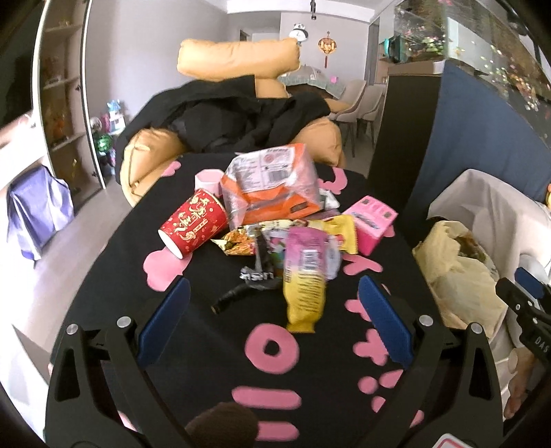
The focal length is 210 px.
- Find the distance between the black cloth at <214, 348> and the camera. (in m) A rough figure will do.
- Approx. 0.18m.
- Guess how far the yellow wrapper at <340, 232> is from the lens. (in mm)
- Approx. 304mm.
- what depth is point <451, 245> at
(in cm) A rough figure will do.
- Approx. 29cm.
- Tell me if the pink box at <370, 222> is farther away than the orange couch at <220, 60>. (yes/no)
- No.
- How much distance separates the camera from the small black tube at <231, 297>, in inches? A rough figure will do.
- Approx. 9in.
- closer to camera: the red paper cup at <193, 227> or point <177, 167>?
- The red paper cup at <193, 227>.
